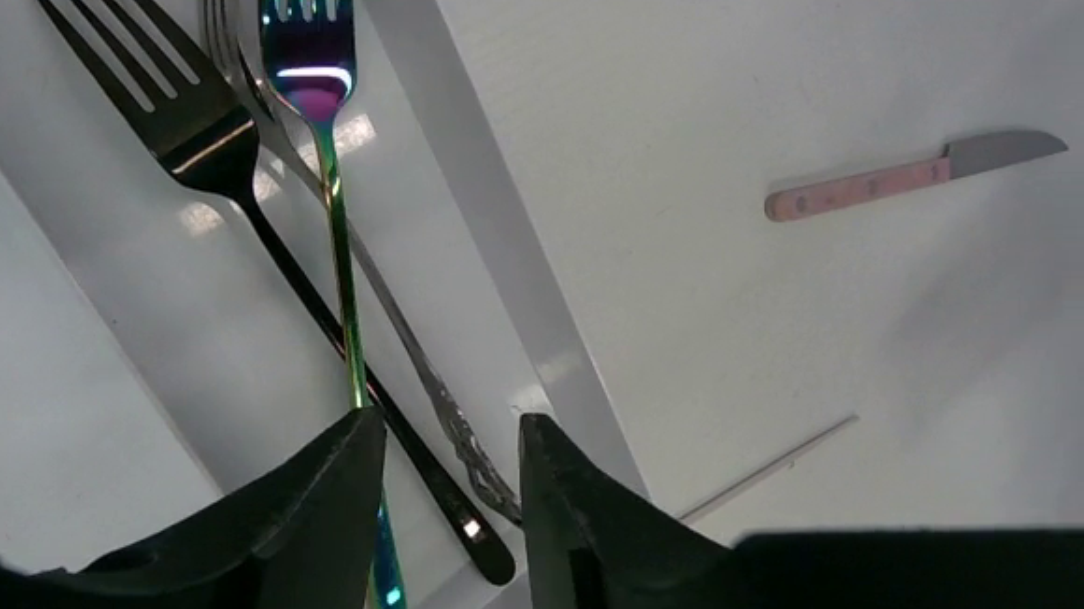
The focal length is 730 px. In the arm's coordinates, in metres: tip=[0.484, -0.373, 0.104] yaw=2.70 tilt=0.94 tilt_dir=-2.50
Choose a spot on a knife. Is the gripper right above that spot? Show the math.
Knife: pixel (978, 154)
Going straight down, the gripper lands at: (338, 386)
Gap right in the picture ≈ 0.326 m
Gap up in the picture ≈ 0.090 m
Picture right, in the arm's axes = (cos(yaw), sin(yaw)) = (cos(2.70), sin(2.70)) = (-0.904, 0.427)
Picture up, in the arm's axes = (-sin(yaw), cos(yaw)) = (-0.427, -0.904)
Move = gap right · picture right + gap up · picture up = 0.326 · (-0.904, 0.427) + 0.090 · (-0.427, -0.904) = (-0.333, 0.058) m
Target = tip + move = (0.484, -0.373) + (-0.333, 0.058) = (0.151, -0.315) m
Length of the move = √((-0.333)² + 0.058²) = 0.338 m
Lined up (within 0.02 m)? 0.338 ≥ 0.02, so no
